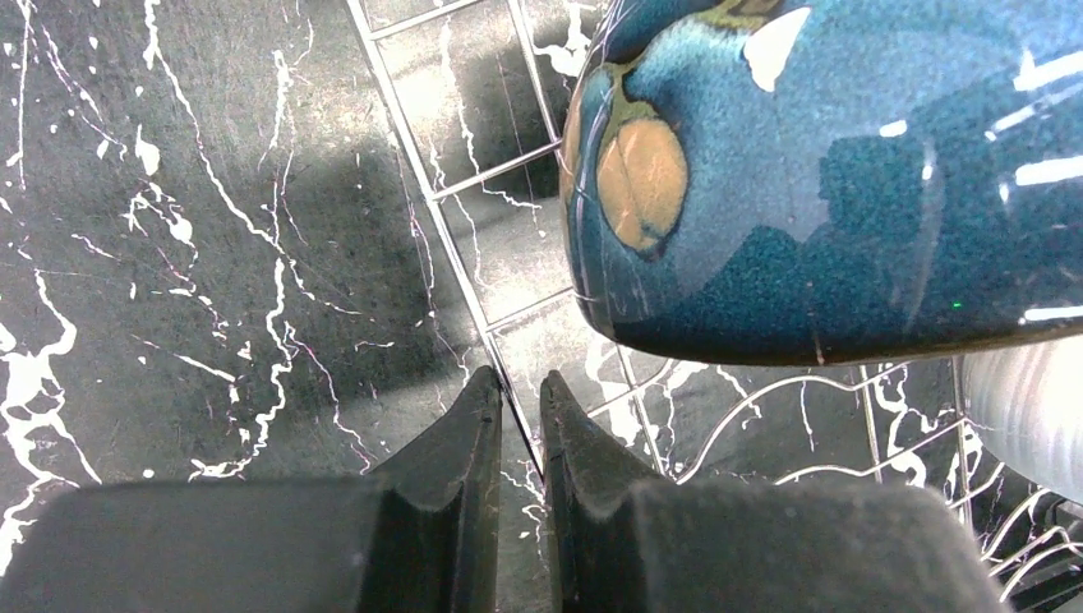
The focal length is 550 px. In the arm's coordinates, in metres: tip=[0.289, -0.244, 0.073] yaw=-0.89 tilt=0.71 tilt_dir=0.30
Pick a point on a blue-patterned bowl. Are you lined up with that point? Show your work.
Blue-patterned bowl: at (821, 179)
Going straight down, the gripper lands at: (479, 329)
Offset right in the image ≈ 0.013 m
Offset up in the image ≈ 0.051 m
Image right, in the arm's axes = (cos(yaw), sin(yaw)) = (cos(-0.89), sin(-0.89)) = (0.629, -0.777)
Image up, in the arm's axes = (-sin(yaw), cos(yaw)) = (0.777, 0.629)
Move = offset right * image right + offset up * image up = 0.013 * (0.629, -0.777) + 0.051 * (0.777, 0.629) = (0.048, 0.022) m
Target = tip + move = (0.289, -0.244) + (0.048, 0.022) = (0.337, -0.222) m
Length of the move = sqrt(0.048^2 + 0.022^2) = 0.053 m
Lined up (within 0.02 m)? 0.053 >= 0.02, so no
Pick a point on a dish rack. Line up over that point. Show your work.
Dish rack: at (1028, 567)
Going straight down, the gripper lands at: (479, 329)
Offset right in the image ≈ 0.336 m
Offset up in the image ≈ -0.177 m
Image right, in the arm's axes = (cos(yaw), sin(yaw)) = (cos(-0.89), sin(-0.89)) = (0.629, -0.777)
Image up, in the arm's axes = (-sin(yaw), cos(yaw)) = (0.777, 0.629)
Move = offset right * image right + offset up * image up = 0.336 * (0.629, -0.777) + (-0.177) * (0.777, 0.629) = (0.074, -0.372) m
Target = tip + move = (0.289, -0.244) + (0.074, -0.372) = (0.363, -0.616) m
Length of the move = sqrt(0.074^2 + (-0.372)^2) = 0.379 m
Lined up before the move (within 0.02 m)? 0.379 >= 0.02, so no
